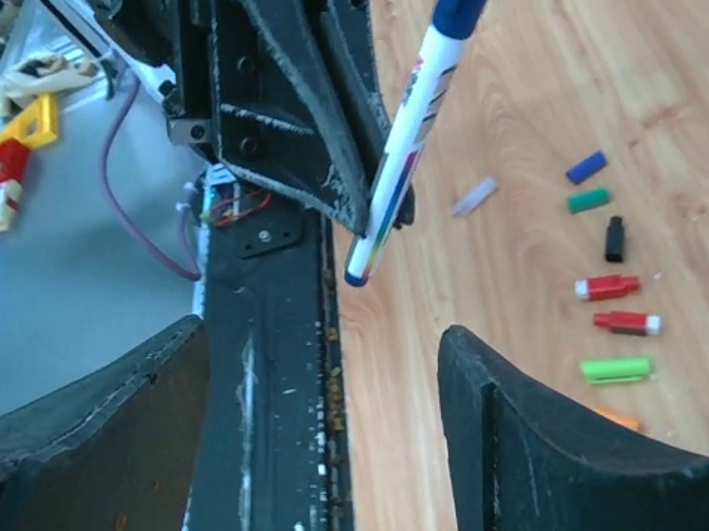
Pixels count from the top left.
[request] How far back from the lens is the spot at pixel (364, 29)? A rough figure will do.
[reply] Estimated at 216 mm.
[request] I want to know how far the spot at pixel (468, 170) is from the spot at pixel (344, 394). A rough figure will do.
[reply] The distance is about 216 mm.
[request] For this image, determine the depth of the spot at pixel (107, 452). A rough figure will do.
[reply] Looks like 86 mm.
